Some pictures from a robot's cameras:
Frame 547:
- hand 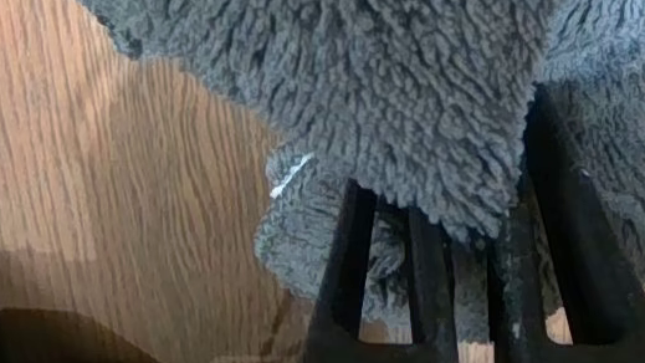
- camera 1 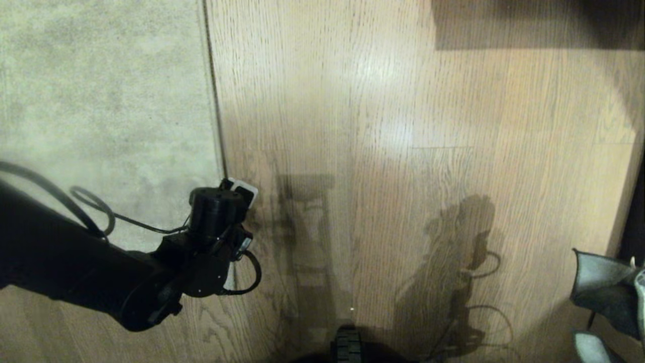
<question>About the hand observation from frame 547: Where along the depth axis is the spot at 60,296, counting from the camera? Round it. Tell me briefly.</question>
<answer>The spot at 60,296 sits about 60cm away.</answer>
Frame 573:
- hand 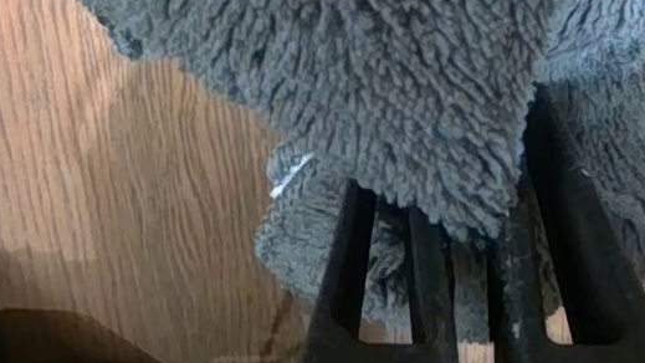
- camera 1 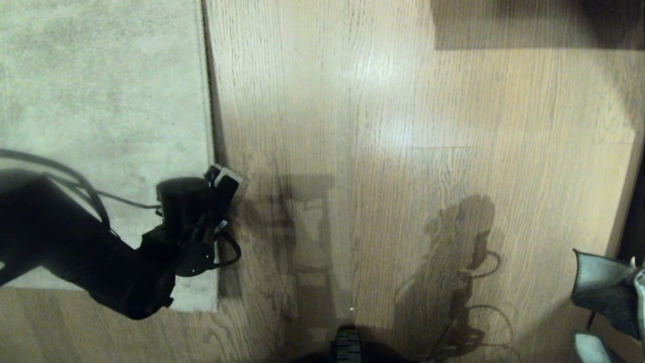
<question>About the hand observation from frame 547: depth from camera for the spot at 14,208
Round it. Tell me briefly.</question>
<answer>Roughly 56cm from the viewpoint.</answer>
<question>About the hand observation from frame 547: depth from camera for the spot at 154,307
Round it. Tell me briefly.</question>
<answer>Roughly 59cm from the viewpoint.</answer>
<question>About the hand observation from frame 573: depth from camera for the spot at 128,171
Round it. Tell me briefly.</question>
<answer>About 54cm.</answer>
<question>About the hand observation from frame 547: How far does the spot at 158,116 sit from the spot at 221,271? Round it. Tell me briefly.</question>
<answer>I'd say 12cm.</answer>
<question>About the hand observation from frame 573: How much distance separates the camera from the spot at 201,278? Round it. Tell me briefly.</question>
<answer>I'd estimate 58cm.</answer>
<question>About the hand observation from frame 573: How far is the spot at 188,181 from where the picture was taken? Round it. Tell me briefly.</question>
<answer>54cm or so.</answer>
